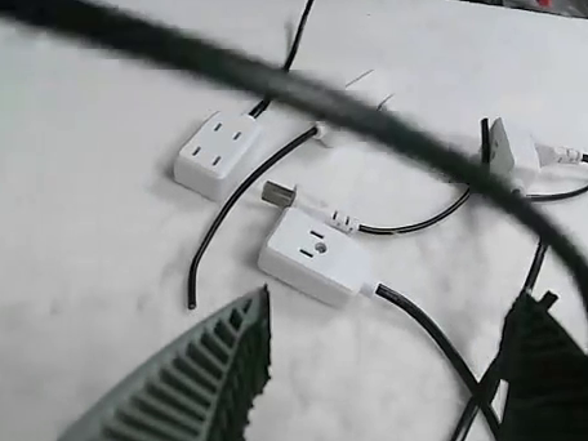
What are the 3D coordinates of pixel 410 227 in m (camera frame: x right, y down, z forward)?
(0.063, 0.004, 0.311)

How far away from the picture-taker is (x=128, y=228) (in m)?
0.29

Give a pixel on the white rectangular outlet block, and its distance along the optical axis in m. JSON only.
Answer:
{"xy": [310, 255], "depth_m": 0.270}

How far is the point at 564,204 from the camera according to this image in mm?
345

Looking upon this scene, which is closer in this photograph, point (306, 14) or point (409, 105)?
point (409, 105)

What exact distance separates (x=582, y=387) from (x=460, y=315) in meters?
0.20

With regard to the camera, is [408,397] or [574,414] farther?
[408,397]

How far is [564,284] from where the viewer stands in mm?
308

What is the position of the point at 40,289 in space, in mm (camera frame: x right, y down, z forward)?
(-111, 30, 260)

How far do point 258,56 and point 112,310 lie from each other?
202 mm

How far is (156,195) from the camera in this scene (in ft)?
0.99

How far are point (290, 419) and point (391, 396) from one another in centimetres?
4.6

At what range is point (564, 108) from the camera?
15.92 inches

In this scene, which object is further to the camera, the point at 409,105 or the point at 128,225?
the point at 409,105

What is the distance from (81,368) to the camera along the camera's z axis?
242mm

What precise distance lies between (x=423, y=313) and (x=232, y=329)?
0.595 feet

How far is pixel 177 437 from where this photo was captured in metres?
0.09

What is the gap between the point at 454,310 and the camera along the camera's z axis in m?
0.29
